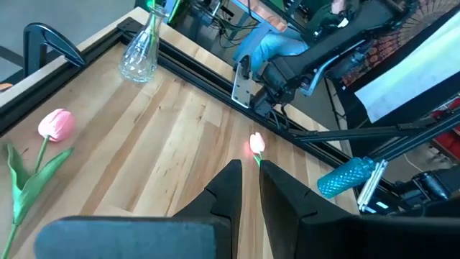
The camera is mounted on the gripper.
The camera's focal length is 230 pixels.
the pink tulip at (x=56, y=126) width, estimated	4.5 centimetres.
farther from lens, the blue vase at (x=348, y=175) or the stem at (x=47, y=139)	The blue vase.
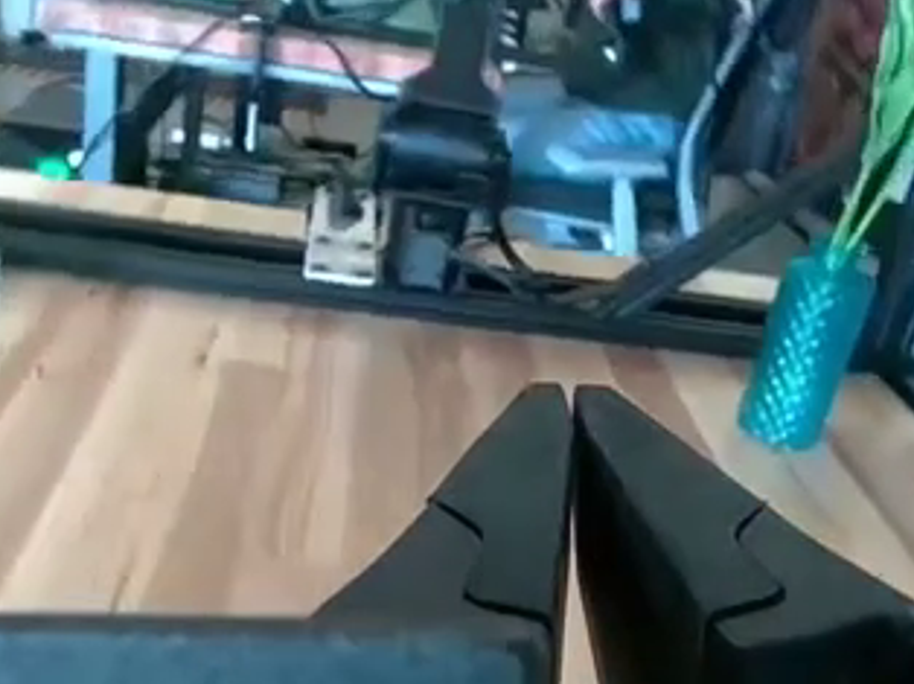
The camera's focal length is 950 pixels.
the blue vase at (x=828, y=286) width, estimated	5.4 centimetres.
